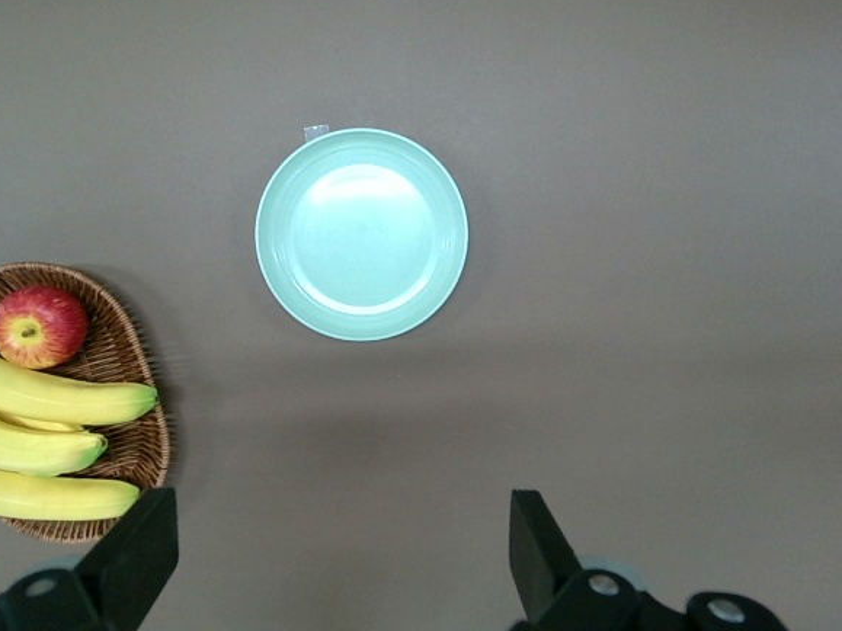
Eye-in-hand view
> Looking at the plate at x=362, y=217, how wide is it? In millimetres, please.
It measures about 198 mm.
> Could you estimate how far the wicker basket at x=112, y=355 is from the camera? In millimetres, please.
The depth is 552 mm.
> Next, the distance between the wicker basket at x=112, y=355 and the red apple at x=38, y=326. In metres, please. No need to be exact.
That's roughly 0.08 m.
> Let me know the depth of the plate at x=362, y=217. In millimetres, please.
Maybe 540 mm.
